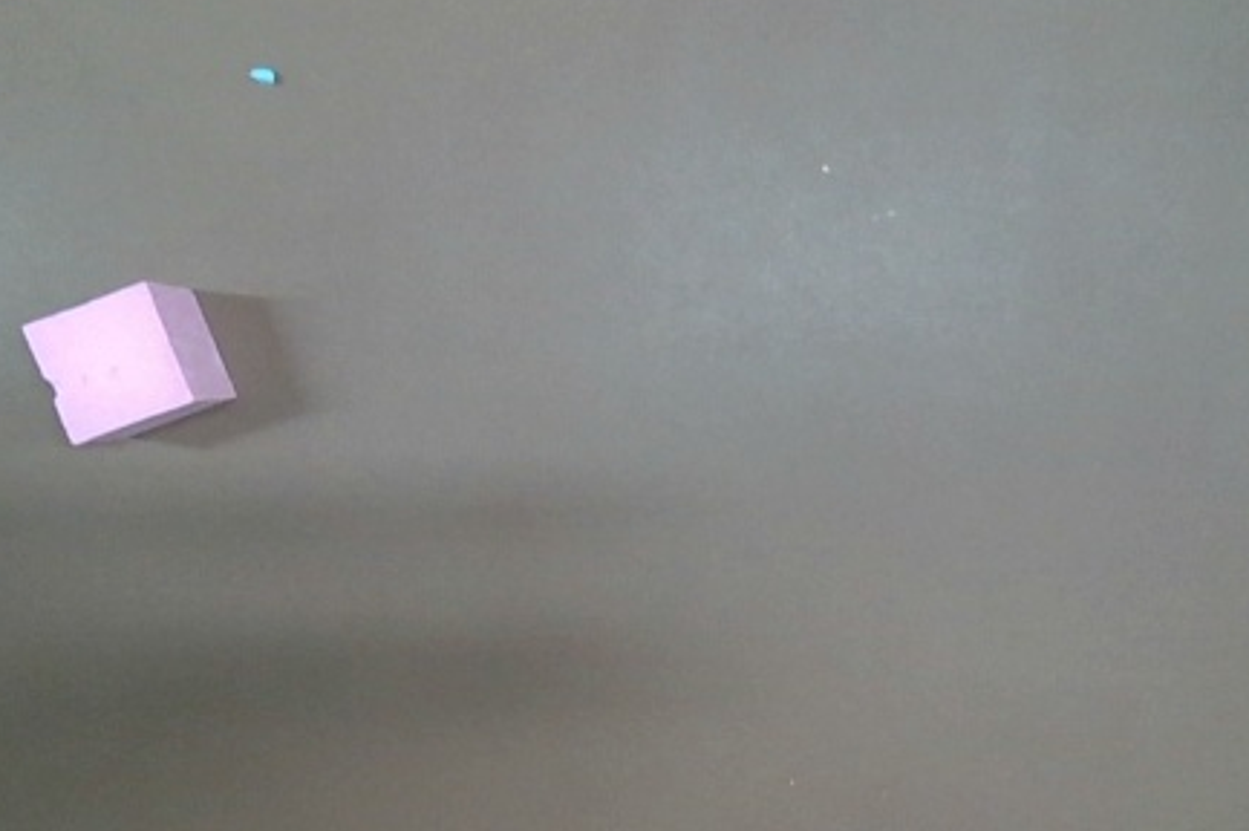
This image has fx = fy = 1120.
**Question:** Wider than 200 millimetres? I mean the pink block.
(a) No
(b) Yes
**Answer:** a

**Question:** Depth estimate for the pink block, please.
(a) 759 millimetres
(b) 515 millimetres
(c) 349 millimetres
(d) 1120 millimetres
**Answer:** b

